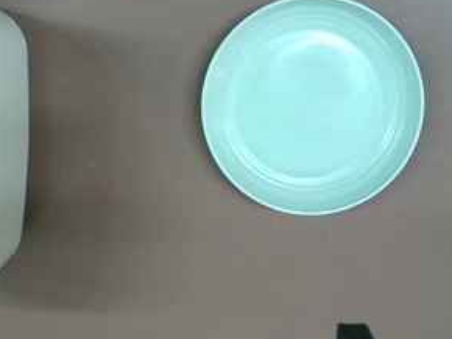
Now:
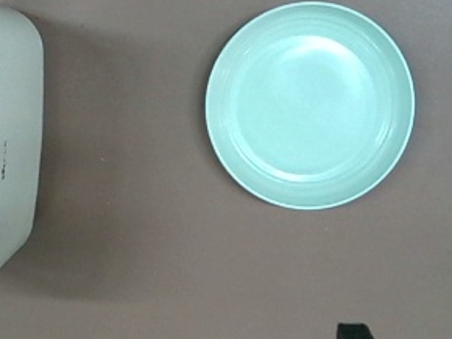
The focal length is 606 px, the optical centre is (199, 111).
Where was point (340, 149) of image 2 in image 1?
[345, 150]
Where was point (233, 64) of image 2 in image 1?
[230, 63]
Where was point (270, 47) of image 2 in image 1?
[269, 43]
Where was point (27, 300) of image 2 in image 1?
[18, 313]
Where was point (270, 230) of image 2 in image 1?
[272, 236]
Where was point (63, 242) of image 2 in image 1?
[54, 252]
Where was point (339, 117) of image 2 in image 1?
[343, 117]
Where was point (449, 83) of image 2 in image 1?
out of view
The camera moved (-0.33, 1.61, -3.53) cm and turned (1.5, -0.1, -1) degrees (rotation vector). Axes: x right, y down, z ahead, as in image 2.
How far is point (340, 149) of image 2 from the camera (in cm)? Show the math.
Match in image 1: (345, 150)
Lens distortion: small
With the camera's turn undone = (345, 150) rotated by (-1.5, 0.1, 1) degrees = (346, 169)
Shift in y = 169 - 149 = 20 px
Pixels from centre = 169 - 111 = 58 px
Depth = (focal length * move down - pixels from centre * move ahead) / shift = (606 * 1.61 - 58 * (-3.53)) / 20 = (975.66 - (-204.74)) / 20 = 1180.4 / 20 = 59.0 cm
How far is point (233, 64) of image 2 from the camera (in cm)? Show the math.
Match in image 1: (230, 63)
Lens distortion: small
With the camera's turn undone = (230, 63) rotated by (-1.5, 0.1, 1) degrees = (232, 79)
Shift in y = 79 - 64 = 15 px
Pixels from centre = 79 - 111 = -32 px
Depth = (focal length * move down - pixels from centre * move ahead) / shift = (606 * 1.61 - (-32) * (-3.53)) / 15 = (975.66 - 112.96) / 15 = 862.7 / 15 = 57.5 cm
